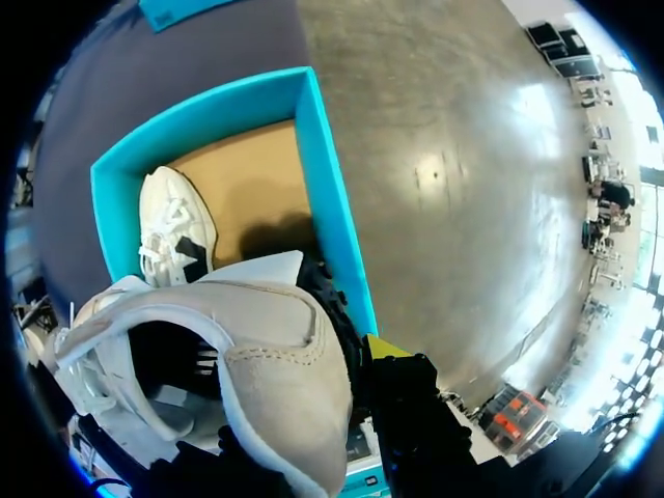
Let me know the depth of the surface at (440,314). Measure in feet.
5ft
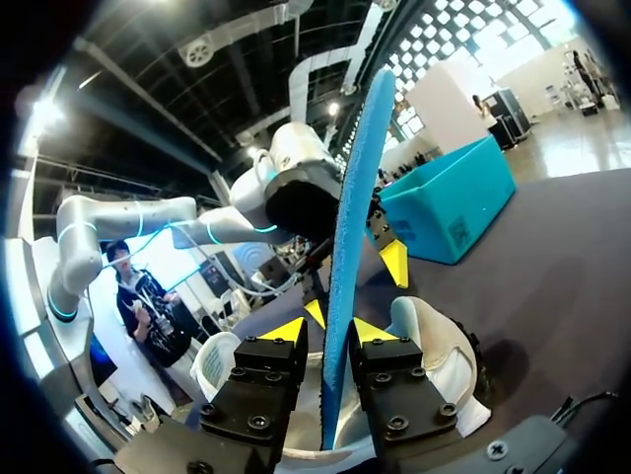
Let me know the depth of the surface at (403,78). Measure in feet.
14ft
